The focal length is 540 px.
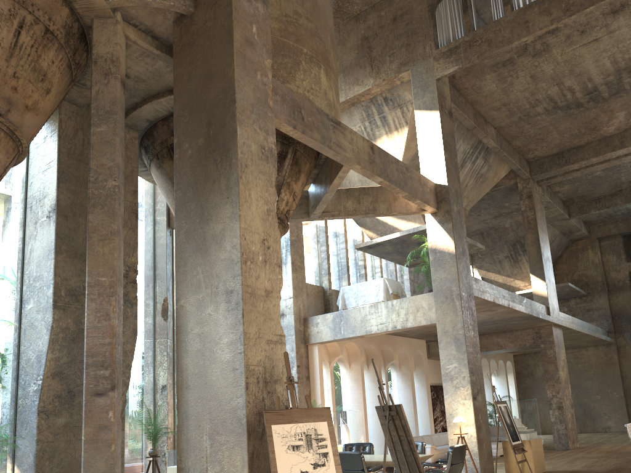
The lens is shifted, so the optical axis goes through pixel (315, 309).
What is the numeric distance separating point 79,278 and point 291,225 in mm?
7594

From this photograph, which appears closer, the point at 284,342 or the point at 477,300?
the point at 284,342

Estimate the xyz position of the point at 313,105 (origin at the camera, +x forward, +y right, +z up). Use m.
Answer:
(8.64, -0.03, 3.27)

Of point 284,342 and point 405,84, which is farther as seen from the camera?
point 405,84

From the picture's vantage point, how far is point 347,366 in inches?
624

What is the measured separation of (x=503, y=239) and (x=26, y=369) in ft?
65.8

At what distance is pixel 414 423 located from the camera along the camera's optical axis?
17522mm

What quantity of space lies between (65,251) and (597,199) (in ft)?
67.9

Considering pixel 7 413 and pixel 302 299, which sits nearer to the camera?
pixel 302 299

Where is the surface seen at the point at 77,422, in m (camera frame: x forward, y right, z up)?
(7.84, -3.44, -1.64)

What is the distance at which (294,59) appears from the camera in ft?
28.5

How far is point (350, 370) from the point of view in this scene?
622 inches

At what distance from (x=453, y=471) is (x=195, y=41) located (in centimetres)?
691

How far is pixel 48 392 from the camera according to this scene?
7517 millimetres

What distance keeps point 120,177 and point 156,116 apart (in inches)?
113

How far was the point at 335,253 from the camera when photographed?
55.1 m

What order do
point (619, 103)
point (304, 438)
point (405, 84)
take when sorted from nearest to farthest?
1. point (304, 438)
2. point (405, 84)
3. point (619, 103)

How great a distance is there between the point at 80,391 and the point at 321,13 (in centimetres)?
751

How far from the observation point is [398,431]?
6555 mm

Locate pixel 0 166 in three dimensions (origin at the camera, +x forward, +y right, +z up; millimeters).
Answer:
(6312, -3667, 1669)

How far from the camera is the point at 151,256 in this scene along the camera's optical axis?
126 feet

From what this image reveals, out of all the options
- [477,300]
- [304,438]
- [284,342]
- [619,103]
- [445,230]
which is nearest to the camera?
[304,438]

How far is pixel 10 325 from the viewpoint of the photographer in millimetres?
38124
